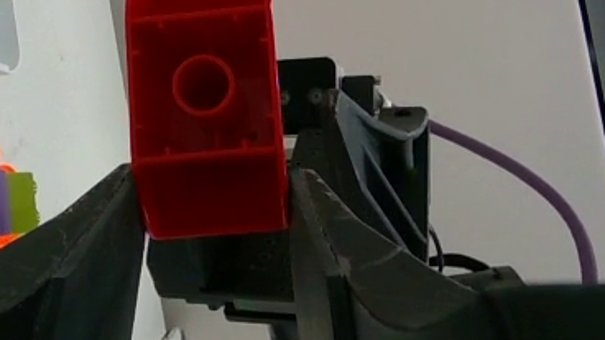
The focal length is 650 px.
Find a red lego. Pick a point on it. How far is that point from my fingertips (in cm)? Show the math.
Where the fingertips would meet: pixel (226, 179), depth ≈ 14.9 cm
Red lego: pixel (209, 170), depth ≈ 13.5 cm
Forward = object depth − fingertip depth = 13.5 − 14.9 = -1.4 cm
Right of the fingertips ≈ -0.3 cm
Down from the fingertips ≈ -0.4 cm
Straight-line distance = √(forward² + right² + down²) = √((-1.4)² + (-0.3)² + (-0.4)²) = 1.5 cm
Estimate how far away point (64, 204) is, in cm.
52.8
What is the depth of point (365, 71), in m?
0.77
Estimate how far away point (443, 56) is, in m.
0.76
